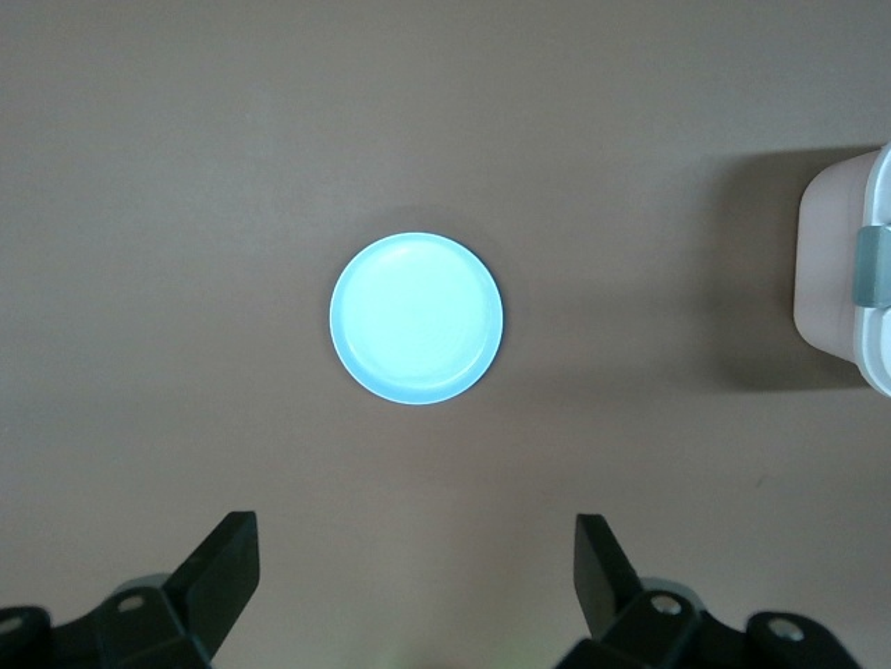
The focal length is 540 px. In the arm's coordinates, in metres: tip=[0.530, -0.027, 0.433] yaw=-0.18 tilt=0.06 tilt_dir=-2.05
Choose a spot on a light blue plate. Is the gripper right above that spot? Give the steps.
Light blue plate: pixel (415, 300)
Going straight down, the gripper lands at: (447, 341)
Gap right in the picture ≈ -0.034 m
Gap up in the picture ≈ 0.046 m
Picture right, in the arm's axes = (cos(yaw), sin(yaw)) = (cos(-0.18), sin(-0.18)) = (0.984, -0.179)
Picture up, in the arm's axes = (-sin(yaw), cos(yaw)) = (0.179, 0.984)
Move = gap right × picture right + gap up × picture up = -0.034 × (0.984, -0.179) + 0.046 × (0.179, 0.984) = (-0.025, 0.051) m
Target = tip + move = (0.530, -0.027) + (-0.025, 0.051) = (0.505, 0.024) m
Length of the move = √((-0.025)² + 0.051²) = 0.057 m
Lined up (within 0.02 m)? 0.057 ≥ 0.02, so no
